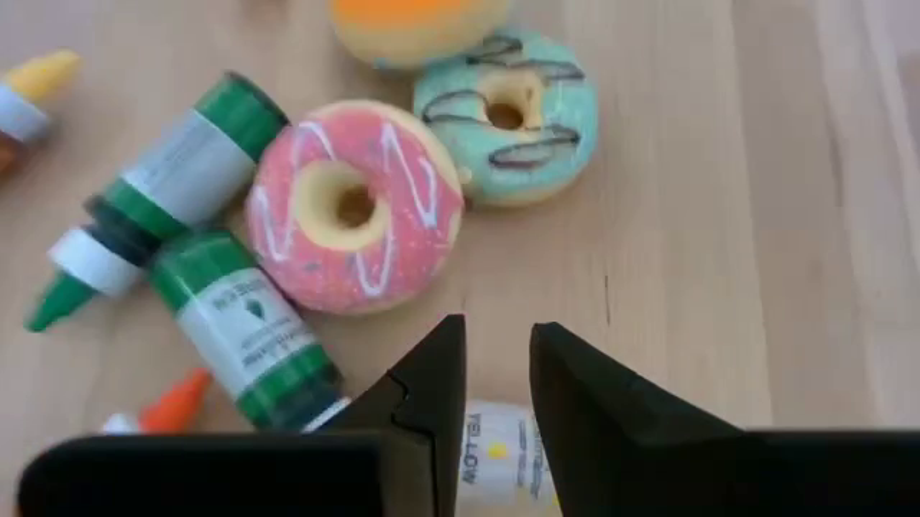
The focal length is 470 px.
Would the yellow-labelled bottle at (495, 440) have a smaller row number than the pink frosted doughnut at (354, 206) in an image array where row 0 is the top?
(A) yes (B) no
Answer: B
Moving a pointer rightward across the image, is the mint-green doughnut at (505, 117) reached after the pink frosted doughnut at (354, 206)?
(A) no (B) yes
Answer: B
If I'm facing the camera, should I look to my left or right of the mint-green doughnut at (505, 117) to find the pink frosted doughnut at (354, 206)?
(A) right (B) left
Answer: A
